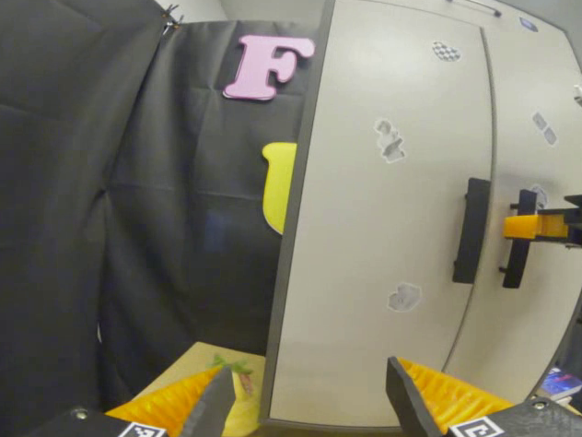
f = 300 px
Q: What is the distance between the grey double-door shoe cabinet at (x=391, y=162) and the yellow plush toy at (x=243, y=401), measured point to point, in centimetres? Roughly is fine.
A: approx 53 cm
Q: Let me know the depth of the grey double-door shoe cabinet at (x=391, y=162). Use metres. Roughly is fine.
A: I'd estimate 0.35 m.
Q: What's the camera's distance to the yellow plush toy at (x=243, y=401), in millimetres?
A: That's 451 mm.
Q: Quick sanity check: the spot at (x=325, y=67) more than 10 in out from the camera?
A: yes
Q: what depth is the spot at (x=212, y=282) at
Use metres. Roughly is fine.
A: The depth is 0.85 m.
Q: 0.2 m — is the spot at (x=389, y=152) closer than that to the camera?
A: no
